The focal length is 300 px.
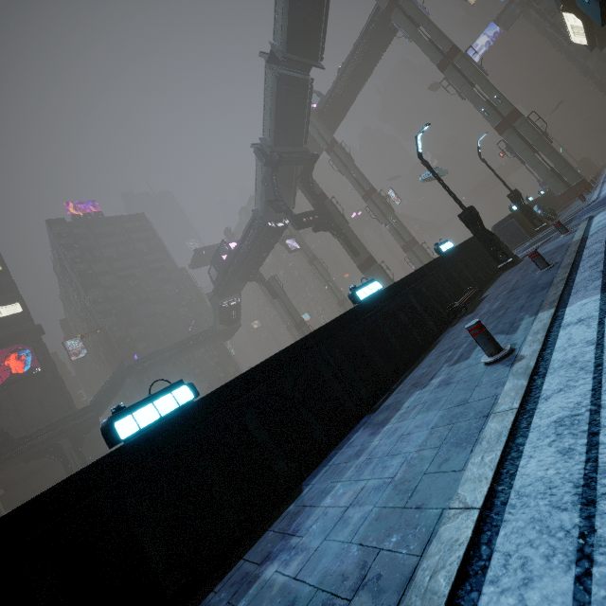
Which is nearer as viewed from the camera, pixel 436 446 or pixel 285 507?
pixel 436 446

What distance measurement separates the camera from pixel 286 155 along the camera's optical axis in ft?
107

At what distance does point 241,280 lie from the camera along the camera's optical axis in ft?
138

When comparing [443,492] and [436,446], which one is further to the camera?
[436,446]

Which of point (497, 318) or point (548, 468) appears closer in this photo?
point (548, 468)

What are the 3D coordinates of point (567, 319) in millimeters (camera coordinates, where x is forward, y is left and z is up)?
(4207, -3675, -230)

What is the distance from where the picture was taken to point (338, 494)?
3.66 metres

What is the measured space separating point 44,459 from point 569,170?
69303 millimetres

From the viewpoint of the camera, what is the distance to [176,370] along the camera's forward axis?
2133 inches

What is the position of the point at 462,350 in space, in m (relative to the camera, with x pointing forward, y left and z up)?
(5.93, -3.12, -0.94)

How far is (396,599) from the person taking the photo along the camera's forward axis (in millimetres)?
1882

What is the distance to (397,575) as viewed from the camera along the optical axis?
2047mm

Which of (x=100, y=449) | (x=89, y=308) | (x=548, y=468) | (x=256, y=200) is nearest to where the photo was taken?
(x=548, y=468)

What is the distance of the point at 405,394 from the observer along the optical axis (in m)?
5.66

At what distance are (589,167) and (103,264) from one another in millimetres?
93274

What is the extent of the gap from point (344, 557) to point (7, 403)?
195 ft

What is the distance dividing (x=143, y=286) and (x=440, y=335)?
2487 inches

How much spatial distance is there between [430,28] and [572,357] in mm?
41114

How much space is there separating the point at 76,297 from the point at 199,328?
2647cm

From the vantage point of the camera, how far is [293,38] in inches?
982

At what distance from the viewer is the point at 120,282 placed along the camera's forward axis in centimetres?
5719

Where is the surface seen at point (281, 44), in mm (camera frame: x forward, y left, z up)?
(25016, 1759, 21302)

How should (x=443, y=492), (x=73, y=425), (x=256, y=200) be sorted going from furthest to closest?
1. (x=73, y=425)
2. (x=256, y=200)
3. (x=443, y=492)
